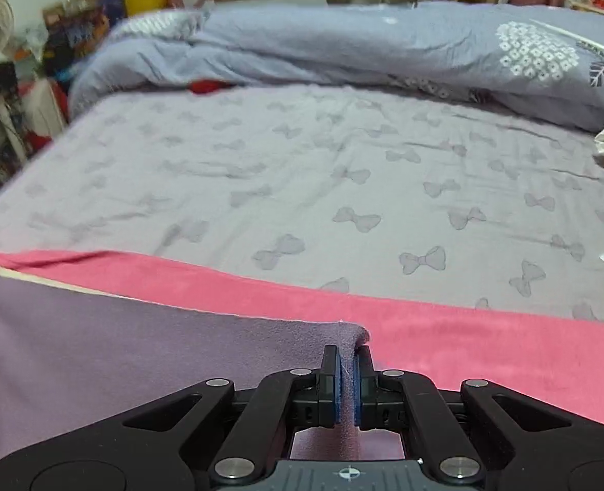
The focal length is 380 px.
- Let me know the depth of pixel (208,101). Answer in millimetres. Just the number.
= 721
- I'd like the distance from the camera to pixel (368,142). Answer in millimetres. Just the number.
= 582
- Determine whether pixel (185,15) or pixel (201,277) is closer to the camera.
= pixel (201,277)
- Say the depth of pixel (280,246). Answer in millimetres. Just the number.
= 423
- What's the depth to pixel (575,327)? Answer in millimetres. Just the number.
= 321
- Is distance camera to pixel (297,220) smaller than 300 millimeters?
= No
